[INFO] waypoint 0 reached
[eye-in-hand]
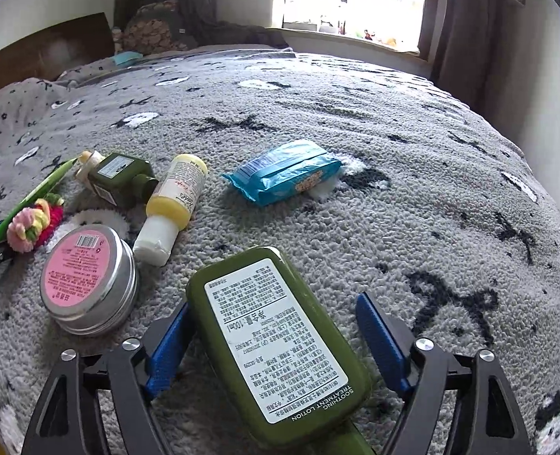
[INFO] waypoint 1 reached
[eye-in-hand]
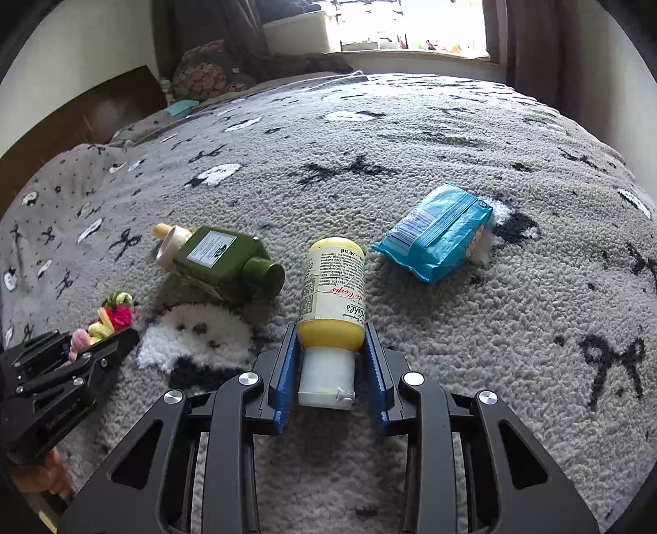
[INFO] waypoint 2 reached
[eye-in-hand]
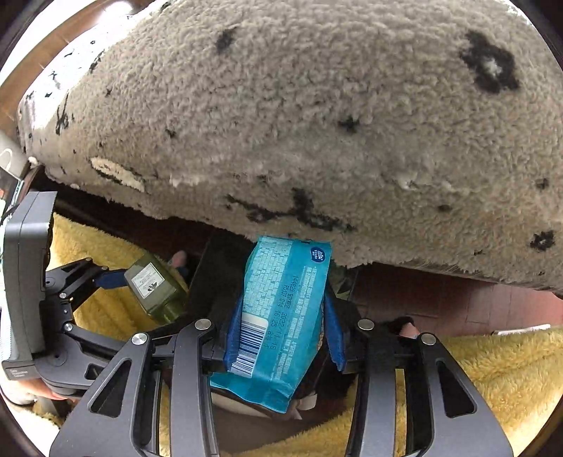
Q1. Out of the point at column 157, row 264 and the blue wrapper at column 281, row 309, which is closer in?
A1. The blue wrapper at column 281, row 309

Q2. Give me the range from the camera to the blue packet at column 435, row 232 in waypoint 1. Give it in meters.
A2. 0.137 meters

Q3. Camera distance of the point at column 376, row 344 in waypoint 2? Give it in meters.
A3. 0.062 meters

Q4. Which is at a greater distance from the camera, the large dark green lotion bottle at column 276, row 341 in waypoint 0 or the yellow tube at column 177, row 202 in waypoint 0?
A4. The yellow tube

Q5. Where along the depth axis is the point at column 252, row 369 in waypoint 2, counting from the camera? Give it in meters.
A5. 0.084 meters

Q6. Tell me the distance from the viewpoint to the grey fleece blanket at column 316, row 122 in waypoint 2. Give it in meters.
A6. 0.078 meters

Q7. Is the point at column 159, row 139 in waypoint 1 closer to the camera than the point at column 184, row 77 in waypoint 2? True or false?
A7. False

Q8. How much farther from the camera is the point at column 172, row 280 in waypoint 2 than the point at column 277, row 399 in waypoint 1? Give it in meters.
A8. 0.091 meters

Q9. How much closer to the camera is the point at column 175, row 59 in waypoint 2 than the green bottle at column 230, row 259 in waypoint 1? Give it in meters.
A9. 0.072 meters

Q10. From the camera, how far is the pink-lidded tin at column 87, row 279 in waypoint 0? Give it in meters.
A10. 0.094 meters

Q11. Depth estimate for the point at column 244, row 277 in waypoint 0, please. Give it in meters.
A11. 0.094 meters

